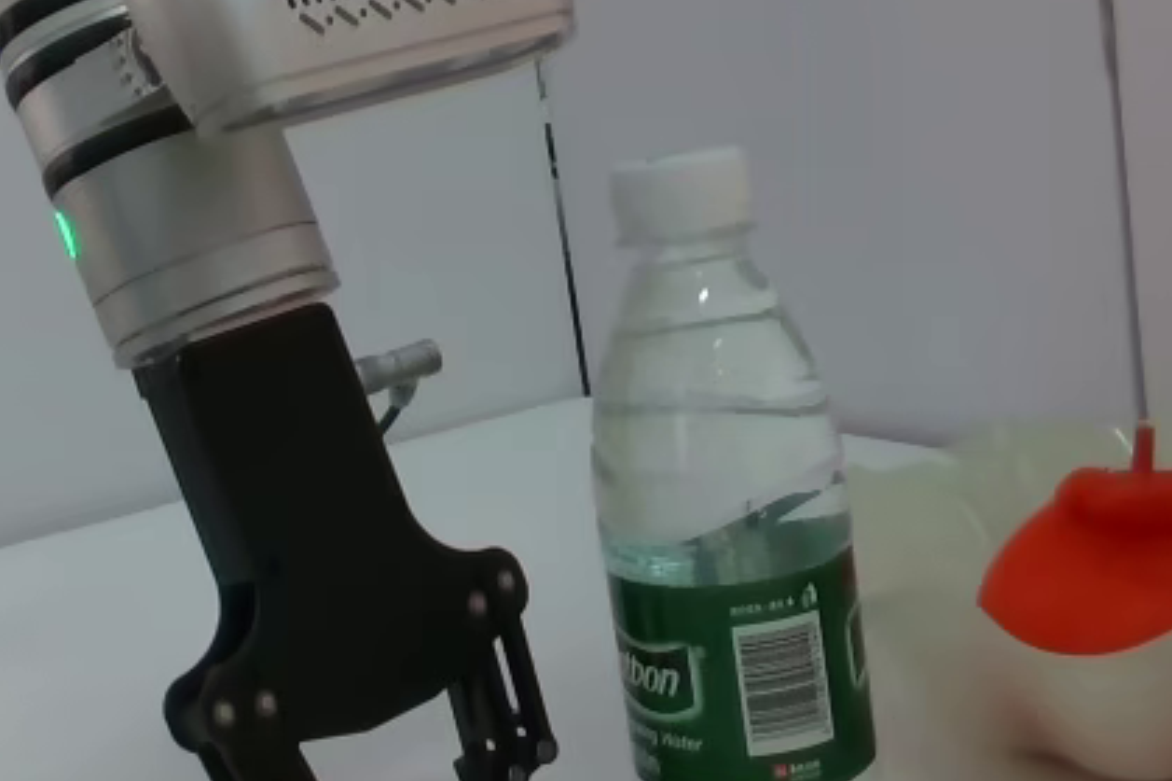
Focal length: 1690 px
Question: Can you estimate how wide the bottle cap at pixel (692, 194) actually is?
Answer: That'd be about 1.8cm.

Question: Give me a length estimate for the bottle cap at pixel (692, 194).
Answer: 3.1cm end to end.

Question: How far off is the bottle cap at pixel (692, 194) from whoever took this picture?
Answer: About 38.2cm from the camera.

